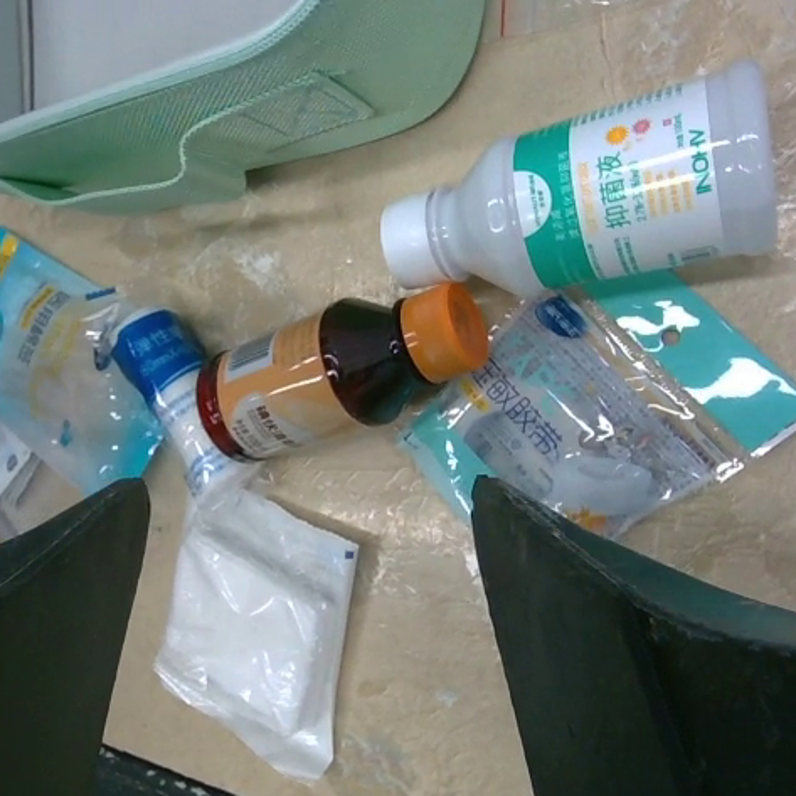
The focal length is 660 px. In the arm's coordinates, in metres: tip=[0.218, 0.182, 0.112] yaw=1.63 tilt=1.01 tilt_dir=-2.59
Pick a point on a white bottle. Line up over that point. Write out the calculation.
White bottle: at (657, 180)
Spot straight below the gripper: (464, 463)
Offset right in the picture ≈ 0.062 m
Offset up in the picture ≈ 0.071 m
Picture right, in the arm's axes = (cos(yaw), sin(yaw)) = (cos(1.63), sin(1.63)) = (-0.059, 0.998)
Picture up, in the arm's axes = (-sin(yaw), cos(yaw)) = (-0.998, -0.059)
Move = offset right × picture right + offset up × picture up = 0.062 × (-0.059, 0.998) + 0.071 × (-0.998, -0.059) = (-0.075, 0.058) m
Target = tip + move = (0.218, 0.182) + (-0.075, 0.058) = (0.143, 0.240) m
Length of the move = √((-0.075)² + 0.058²) = 0.095 m
Lined up before moving (within 0.02 m)? 0.095 ≥ 0.02, so no
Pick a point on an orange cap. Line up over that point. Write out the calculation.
Orange cap: at (443, 327)
Spot straight below the gripper: (464, 463)
Offset right in the picture ≈ 0.004 m
Offset up in the picture ≈ 0.042 m
Picture right, in the arm's axes = (cos(yaw), sin(yaw)) = (cos(1.63), sin(1.63)) = (-0.059, 0.998)
Picture up, in the arm's axes = (-sin(yaw), cos(yaw)) = (-0.998, -0.059)
Move = offset right × picture right + offset up × picture up = 0.004 × (-0.059, 0.998) + 0.042 × (-0.998, -0.059) = (-0.042, 0.002) m
Target = tip + move = (0.218, 0.182) + (-0.042, 0.002) = (0.176, 0.184) m
Length of the move = √((-0.042)² + 0.002²) = 0.042 m
Lined up before moving (within 0.02 m)? 0.042 ≥ 0.02, so no
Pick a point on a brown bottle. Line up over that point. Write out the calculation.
Brown bottle: at (342, 369)
Spot straight below the gripper: (464, 463)
Offset right in the picture ≈ -0.026 m
Offset up in the picture ≈ 0.030 m
Picture right, in the arm's axes = (cos(yaw), sin(yaw)) = (cos(1.63), sin(1.63)) = (-0.059, 0.998)
Picture up, in the arm's axes = (-sin(yaw), cos(yaw)) = (-0.998, -0.059)
Move = offset right × picture right + offset up × picture up = -0.026 × (-0.059, 0.998) + 0.030 × (-0.998, -0.059) = (-0.028, -0.028) m
Target = tip + move = (0.218, 0.182) + (-0.028, -0.028) = (0.190, 0.154) m
Length of the move = √((-0.028)² + (-0.028)²) = 0.040 m
Lined up before moving (within 0.02 m)? 0.040 ≥ 0.02, so no
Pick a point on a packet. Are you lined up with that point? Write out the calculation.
Packet: at (27, 315)
Spot straight below the gripper: (464, 463)
Offset right in the picture ≈ -0.233 m
Offset up in the picture ≈ 0.062 m
Picture right, in the arm's axes = (cos(yaw), sin(yaw)) = (cos(1.63), sin(1.63)) = (-0.059, 0.998)
Picture up, in the arm's axes = (-sin(yaw), cos(yaw)) = (-0.998, -0.059)
Move = offset right × picture right + offset up × picture up = -0.233 × (-0.059, 0.998) + 0.062 × (-0.998, -0.059) = (-0.048, -0.236) m
Target = tip + move = (0.218, 0.182) + (-0.048, -0.236) = (0.170, -0.054) m
Length of the move = √((-0.048)² + (-0.236)²) = 0.241 m
Lined up (within 0.02 m)? 0.241 ≥ 0.02, so no
